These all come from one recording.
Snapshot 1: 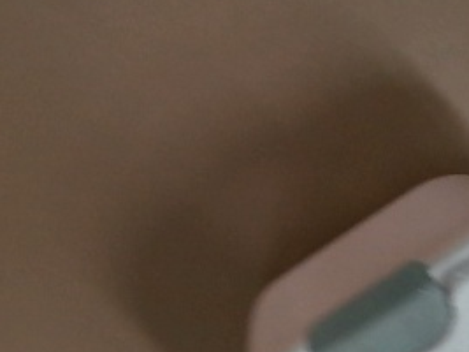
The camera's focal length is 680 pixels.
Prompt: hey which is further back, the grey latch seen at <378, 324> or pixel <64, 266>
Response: pixel <64, 266>

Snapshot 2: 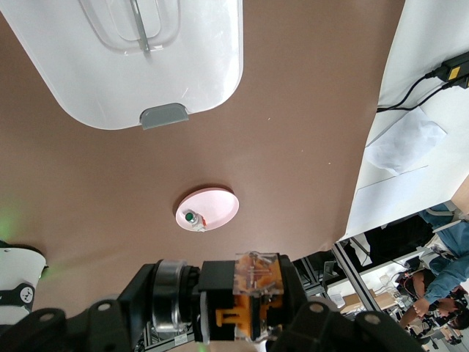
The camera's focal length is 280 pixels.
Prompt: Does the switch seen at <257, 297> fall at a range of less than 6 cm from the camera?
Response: no

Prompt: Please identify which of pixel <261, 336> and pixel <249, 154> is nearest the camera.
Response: pixel <261, 336>

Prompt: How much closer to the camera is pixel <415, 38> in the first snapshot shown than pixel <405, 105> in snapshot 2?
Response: 34.8 cm

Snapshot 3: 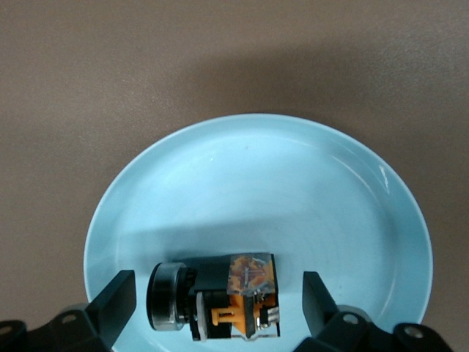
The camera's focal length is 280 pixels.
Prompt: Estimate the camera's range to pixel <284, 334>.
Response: roughly 17.7 cm

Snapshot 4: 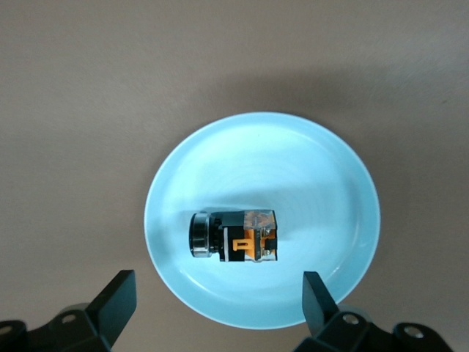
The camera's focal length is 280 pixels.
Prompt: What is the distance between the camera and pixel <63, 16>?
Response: roughly 20.5 cm

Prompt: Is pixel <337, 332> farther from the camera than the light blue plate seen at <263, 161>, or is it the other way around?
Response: the light blue plate seen at <263, 161>

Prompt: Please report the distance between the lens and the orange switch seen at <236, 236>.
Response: roughly 20.7 cm

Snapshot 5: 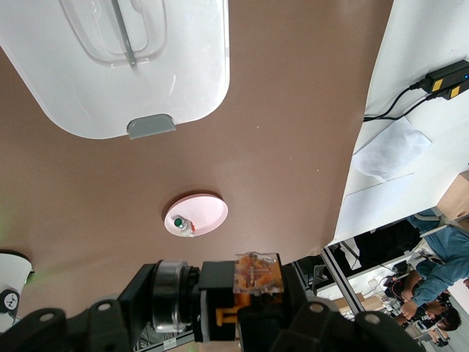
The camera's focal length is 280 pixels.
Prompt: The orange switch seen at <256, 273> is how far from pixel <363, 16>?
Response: roughly 58.6 cm

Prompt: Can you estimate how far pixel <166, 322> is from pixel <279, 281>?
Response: roughly 5.6 cm

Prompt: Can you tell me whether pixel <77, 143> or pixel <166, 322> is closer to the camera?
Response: pixel <166, 322>

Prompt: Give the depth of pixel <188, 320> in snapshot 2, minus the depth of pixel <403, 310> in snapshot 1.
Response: -16.6 cm

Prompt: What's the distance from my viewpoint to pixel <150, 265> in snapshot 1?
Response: roughly 46.2 cm

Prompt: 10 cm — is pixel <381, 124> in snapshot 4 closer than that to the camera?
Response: no

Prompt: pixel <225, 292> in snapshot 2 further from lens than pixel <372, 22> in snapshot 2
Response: no

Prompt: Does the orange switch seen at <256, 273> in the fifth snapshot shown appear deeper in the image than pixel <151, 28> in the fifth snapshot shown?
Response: no

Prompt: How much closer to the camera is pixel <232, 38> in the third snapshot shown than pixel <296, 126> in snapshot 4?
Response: 6.7 cm

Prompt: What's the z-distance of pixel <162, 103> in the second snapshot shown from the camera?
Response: roughly 37.5 cm

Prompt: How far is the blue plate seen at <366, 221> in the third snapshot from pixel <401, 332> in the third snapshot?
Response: roughly 6.3 cm

